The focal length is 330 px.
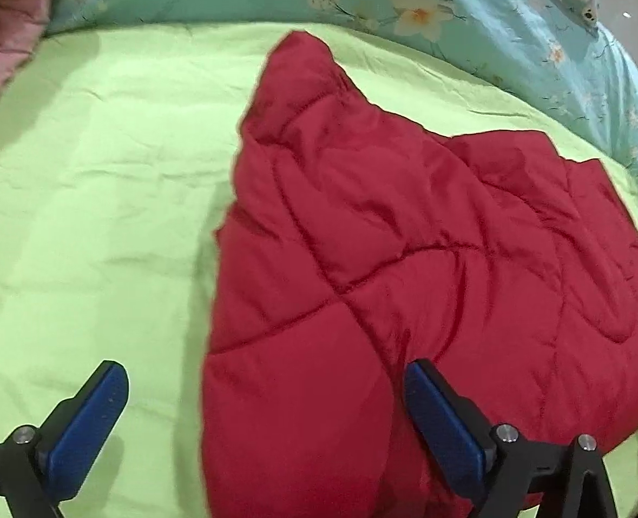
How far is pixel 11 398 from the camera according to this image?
12.7 cm

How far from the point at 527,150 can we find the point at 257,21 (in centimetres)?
39.4

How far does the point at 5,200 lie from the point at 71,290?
135 mm

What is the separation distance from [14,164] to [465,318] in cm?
39.0

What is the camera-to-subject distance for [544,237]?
0.178m

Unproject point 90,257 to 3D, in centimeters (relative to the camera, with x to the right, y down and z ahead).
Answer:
(-16.3, -0.2, 19.9)

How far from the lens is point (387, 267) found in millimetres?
138

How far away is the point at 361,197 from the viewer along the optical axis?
0.140m

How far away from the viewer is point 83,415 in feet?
0.216

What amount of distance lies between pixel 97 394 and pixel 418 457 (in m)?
0.104

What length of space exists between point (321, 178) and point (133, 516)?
0.202 metres

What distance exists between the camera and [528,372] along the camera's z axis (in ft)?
0.387

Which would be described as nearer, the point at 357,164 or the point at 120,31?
the point at 357,164

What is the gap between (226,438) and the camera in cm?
9.5

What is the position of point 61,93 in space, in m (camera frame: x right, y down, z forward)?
(-0.299, -0.208, 0.275)

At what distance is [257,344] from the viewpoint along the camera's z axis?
116mm

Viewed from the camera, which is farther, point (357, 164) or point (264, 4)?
point (264, 4)

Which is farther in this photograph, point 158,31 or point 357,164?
point 158,31

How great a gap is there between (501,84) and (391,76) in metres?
0.245

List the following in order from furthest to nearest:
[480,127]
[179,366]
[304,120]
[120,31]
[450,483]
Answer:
[480,127] > [120,31] > [179,366] > [304,120] > [450,483]

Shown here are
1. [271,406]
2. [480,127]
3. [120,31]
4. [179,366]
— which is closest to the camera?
[271,406]

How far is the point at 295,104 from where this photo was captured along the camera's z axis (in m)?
0.157

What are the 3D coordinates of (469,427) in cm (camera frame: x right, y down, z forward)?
(4.2, 4.3, 7.4)
